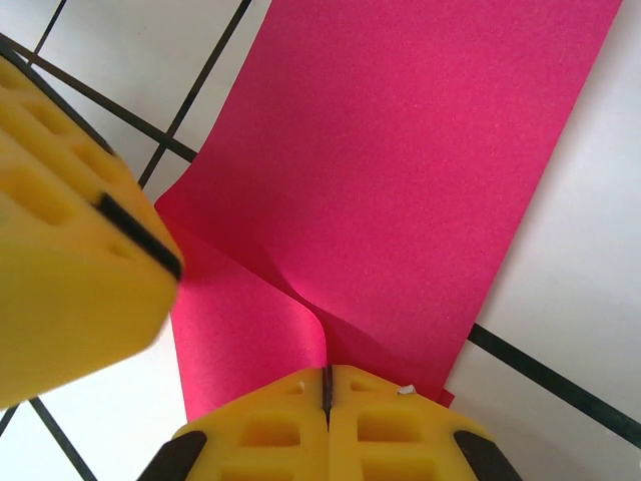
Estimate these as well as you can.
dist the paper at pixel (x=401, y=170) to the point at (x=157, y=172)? About 8.3 centimeters, straight-line.
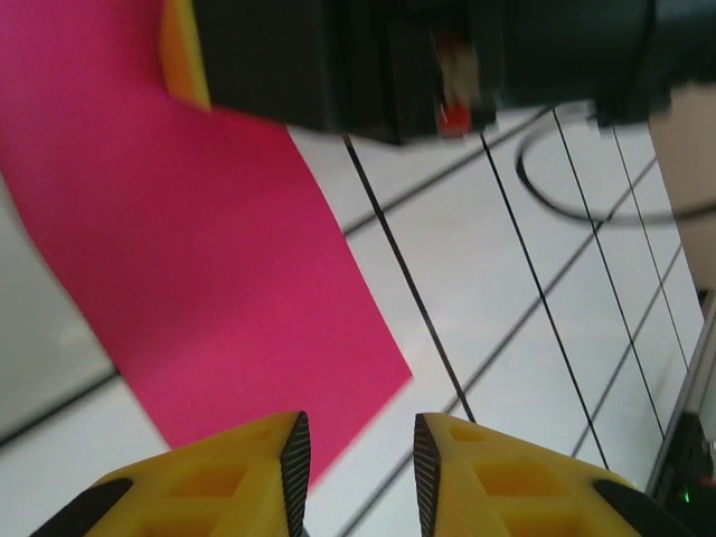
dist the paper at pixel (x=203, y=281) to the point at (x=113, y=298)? About 2.7 centimeters, straight-line.
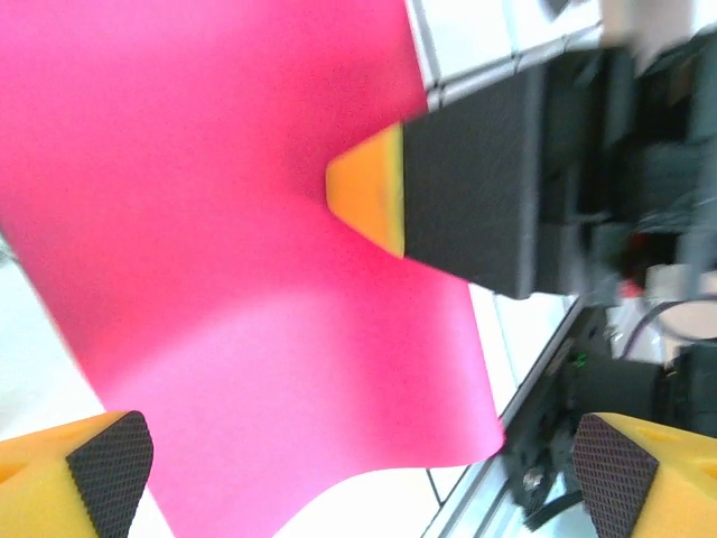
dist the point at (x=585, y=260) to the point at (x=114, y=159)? About 13.3 centimeters, straight-line.
